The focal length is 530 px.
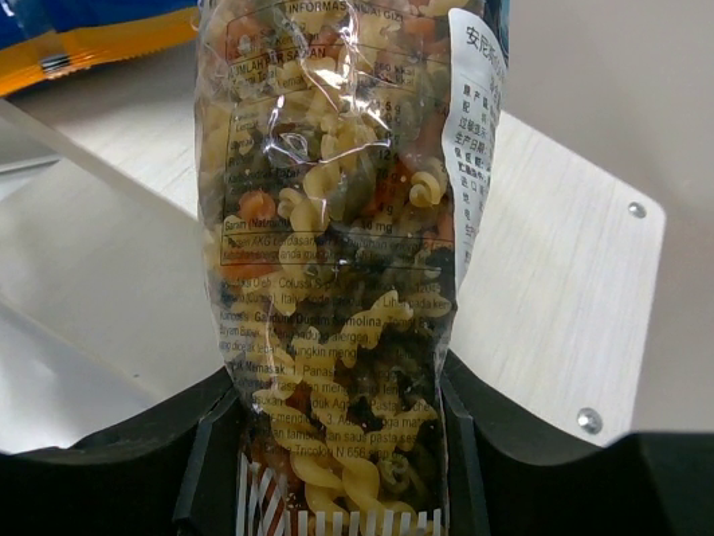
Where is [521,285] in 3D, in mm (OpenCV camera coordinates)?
(82, 9, 260)

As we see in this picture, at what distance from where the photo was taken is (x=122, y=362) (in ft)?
1.550

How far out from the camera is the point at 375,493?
0.284ft

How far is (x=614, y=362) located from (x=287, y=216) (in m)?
0.217

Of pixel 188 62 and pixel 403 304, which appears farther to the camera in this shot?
pixel 188 62

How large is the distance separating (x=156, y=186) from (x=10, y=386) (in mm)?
387

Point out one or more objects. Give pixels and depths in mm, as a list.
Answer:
- white two-tier shelf [560,280]: 270 mm

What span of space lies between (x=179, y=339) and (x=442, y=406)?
447mm

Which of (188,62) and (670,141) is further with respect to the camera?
(670,141)

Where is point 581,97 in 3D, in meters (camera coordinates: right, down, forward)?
(0.157, -0.119, 0.364)

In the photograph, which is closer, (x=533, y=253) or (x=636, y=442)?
(x=636, y=442)

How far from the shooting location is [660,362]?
0.378m

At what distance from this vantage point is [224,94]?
0.324 ft

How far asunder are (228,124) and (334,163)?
2.3 centimetres

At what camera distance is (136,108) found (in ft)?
0.838

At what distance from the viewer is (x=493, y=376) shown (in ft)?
0.741

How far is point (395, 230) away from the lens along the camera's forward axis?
0.296 ft

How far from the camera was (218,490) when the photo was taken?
7.7 centimetres
